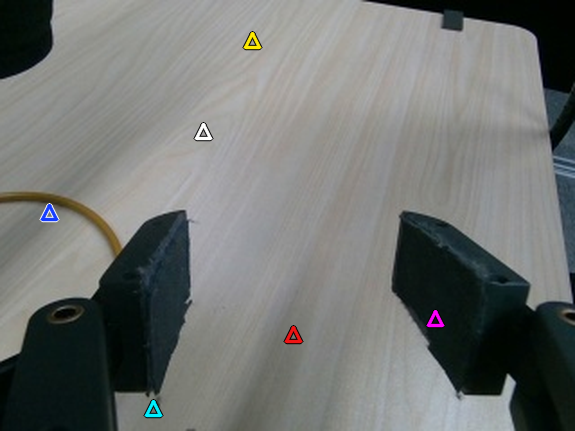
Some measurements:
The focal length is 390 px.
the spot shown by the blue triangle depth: 224 millimetres.
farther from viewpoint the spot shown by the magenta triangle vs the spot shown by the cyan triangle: The spot shown by the cyan triangle.
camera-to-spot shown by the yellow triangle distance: 385 millimetres.
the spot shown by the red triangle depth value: 188 millimetres.
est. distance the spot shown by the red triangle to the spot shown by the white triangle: 167 millimetres.
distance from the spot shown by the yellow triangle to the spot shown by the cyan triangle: 341 millimetres.
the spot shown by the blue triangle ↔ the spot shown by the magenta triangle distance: 223 millimetres.
